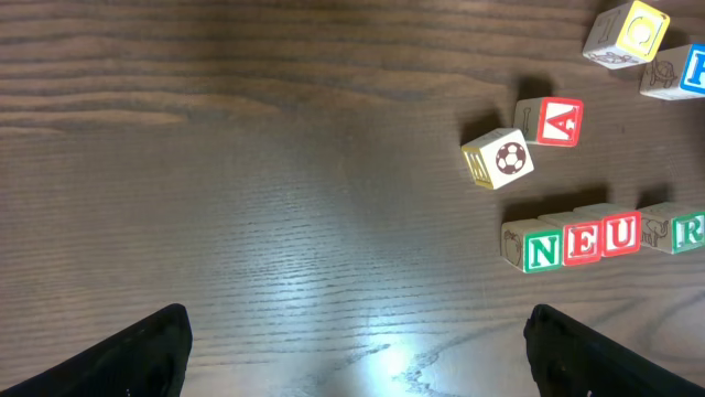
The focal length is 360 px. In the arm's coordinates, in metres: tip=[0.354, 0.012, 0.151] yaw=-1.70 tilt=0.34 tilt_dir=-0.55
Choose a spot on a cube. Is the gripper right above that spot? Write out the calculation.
Cube: at (628, 32)
Spot straight below the gripper: (320, 213)
Error right in the picture ≈ 0.194 m
Error up in the picture ≈ 0.122 m
Picture right, in the arm's axes = (cos(yaw), sin(yaw)) = (cos(-1.70), sin(-1.70)) = (-0.129, -0.992)
Picture up, in the arm's axes = (-sin(yaw), cos(yaw)) = (0.992, -0.129)
Move = error right · picture right + error up · picture up = 0.194 · (-0.129, -0.992) + 0.122 · (0.992, -0.129) = (0.096, -0.208) m
Goal = tip + move = (0.354, 0.012) + (0.096, -0.208) = (0.450, -0.196) m
Distance to move = √(0.096² + (-0.208)²) = 0.229 m
Lined up (within 0.02 m)? 0.229 ≥ 0.02, so no
